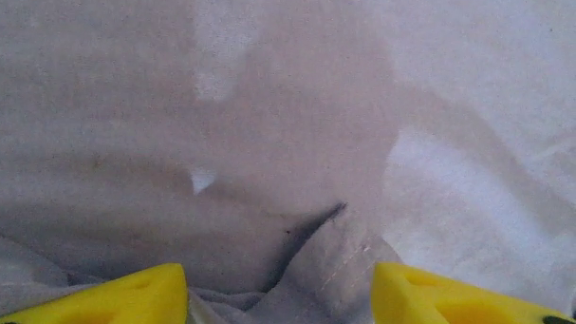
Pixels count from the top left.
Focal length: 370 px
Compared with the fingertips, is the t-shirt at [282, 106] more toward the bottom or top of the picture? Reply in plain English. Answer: The t-shirt at [282, 106] is nearer the top of the picture than the fingertips.
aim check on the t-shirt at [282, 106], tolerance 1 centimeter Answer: Nope
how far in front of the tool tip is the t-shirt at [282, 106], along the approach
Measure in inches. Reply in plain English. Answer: For the fingertips to be even with the t-shirt at [282, 106], the arm must advance 1.8 inches.
